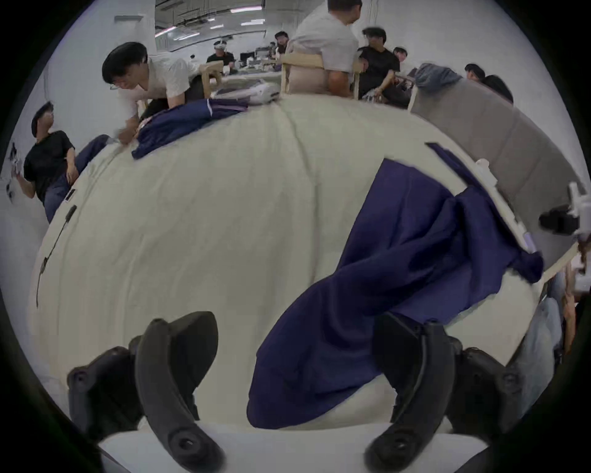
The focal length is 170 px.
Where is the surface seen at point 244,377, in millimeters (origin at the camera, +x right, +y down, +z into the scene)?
(-47, 129, 123)

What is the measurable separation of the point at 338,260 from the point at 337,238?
30 millimetres

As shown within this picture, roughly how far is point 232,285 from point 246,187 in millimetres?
155

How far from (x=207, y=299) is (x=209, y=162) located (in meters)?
0.28

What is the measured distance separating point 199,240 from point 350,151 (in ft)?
1.09

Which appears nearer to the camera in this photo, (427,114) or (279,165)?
(279,165)

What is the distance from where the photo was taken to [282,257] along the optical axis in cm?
19.5

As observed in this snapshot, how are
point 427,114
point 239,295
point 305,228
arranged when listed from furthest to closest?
point 427,114 → point 305,228 → point 239,295

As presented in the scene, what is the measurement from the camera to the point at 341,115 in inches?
19.68

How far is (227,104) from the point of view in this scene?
1.452 feet

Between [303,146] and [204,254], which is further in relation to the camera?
[303,146]

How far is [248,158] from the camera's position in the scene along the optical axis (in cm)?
31.2

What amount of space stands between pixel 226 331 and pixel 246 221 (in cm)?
13.6

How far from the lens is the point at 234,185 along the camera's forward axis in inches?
10.47

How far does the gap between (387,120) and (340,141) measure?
391 millimetres

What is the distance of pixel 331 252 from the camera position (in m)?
0.20

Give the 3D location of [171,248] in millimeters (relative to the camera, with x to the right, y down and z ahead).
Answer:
(-169, 15, 200)

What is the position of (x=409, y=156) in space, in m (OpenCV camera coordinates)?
(0.289, -0.205, 0.352)

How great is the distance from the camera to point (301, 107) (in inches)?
21.48

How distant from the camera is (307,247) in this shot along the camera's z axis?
202mm

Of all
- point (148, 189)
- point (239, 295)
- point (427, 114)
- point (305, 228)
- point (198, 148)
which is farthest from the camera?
point (427, 114)

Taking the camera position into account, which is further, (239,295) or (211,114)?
(211,114)

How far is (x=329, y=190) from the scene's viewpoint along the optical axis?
0.26m
